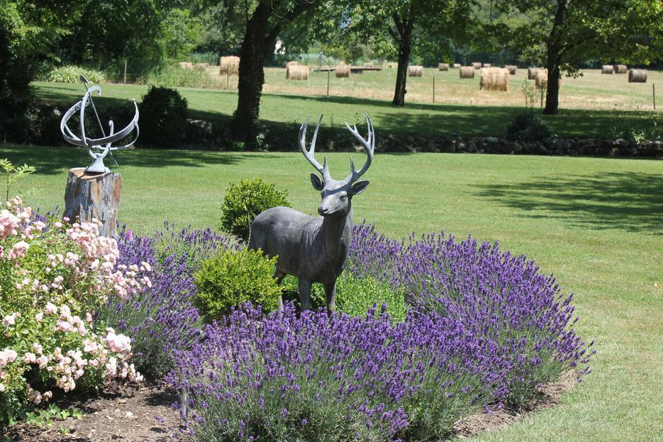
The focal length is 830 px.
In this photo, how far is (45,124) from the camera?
85.4 feet

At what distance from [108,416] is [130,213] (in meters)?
8.78

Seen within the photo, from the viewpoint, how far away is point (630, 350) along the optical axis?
8977 millimetres

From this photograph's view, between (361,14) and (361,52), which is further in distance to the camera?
(361,52)

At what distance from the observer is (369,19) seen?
134ft

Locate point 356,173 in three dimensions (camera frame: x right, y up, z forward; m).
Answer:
(0.22, 0.42, 7.46)

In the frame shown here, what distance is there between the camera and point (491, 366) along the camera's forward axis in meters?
7.02

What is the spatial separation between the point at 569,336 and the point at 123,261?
447cm

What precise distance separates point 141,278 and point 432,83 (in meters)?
62.0

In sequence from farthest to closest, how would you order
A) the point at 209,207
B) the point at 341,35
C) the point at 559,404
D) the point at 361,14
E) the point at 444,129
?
1. the point at 341,35
2. the point at 361,14
3. the point at 444,129
4. the point at 209,207
5. the point at 559,404

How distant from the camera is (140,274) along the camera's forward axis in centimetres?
848

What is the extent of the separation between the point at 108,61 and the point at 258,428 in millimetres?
49810

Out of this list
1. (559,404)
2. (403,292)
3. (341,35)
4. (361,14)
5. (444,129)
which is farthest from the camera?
(341,35)

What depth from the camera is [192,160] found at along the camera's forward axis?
24.2 meters

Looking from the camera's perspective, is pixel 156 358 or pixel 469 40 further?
pixel 469 40

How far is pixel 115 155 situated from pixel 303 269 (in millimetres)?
16654

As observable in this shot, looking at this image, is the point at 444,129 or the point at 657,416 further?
the point at 444,129

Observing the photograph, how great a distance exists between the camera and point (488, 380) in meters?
6.82

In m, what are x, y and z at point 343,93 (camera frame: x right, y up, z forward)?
(0.79, 8.34, 54.57)

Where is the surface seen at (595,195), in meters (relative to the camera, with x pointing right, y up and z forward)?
(6.80, 0.66, 21.55)

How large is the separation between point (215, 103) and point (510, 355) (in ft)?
108

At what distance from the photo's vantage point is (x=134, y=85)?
155ft

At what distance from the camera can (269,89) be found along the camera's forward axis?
179 ft
